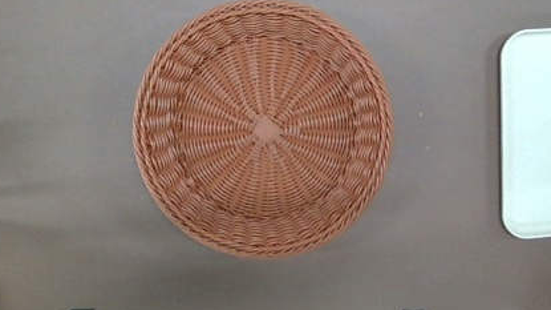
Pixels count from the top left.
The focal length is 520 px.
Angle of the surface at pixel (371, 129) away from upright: 34 deg
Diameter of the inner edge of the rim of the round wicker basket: 0.27 meters
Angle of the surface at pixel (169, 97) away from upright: 41 deg
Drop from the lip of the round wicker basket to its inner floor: 0.05 meters
